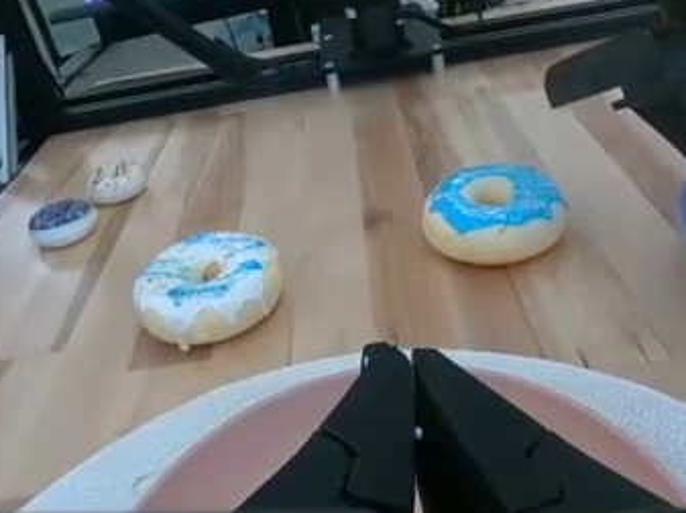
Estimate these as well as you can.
### Approaching the pale blue donut at (469, 214) to sweep it over to the cream donut at (206, 292): come at it from the right or left, in camera terms?
Right.

### A point further along the ray from the cream donut at (206, 292) past the pale blue donut at (469, 214) lies on which side of the pale blue donut at (469, 214), right or left?
Right.

